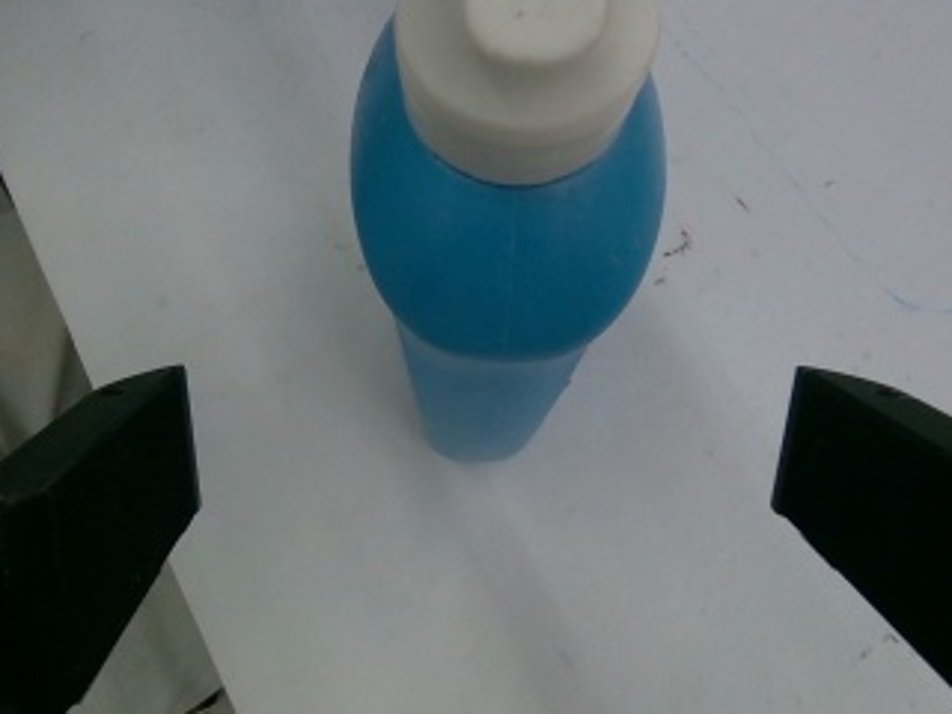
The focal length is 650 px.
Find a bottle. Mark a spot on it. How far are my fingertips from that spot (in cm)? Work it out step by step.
Where the fingertips would meet: at (475, 394), depth ~ 11.2 cm
Bottle: at (510, 153), depth ~ 8.0 cm
Forward = object depth - fingertip depth = 8.0 - 11.2 = -3.2 cm
Right of the fingertips ~ 0.2 cm
Down from the fingertips ~ -3.2 cm
Distance = sqrt(forward**2 + right**2 + down**2) = sqrt((-3.2)**2 + 0.2**2 + (-3.2)**2) = 4.5 cm
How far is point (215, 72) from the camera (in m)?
0.302
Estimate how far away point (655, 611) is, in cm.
23.5
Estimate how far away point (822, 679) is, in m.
0.226
